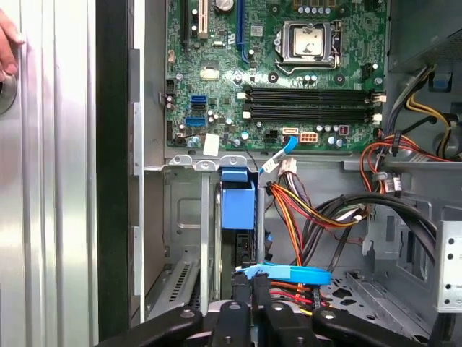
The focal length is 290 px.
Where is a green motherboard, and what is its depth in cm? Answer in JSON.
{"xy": [263, 71], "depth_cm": 32.4}
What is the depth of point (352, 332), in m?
0.098
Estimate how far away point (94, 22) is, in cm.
16.7
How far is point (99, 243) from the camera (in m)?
0.174
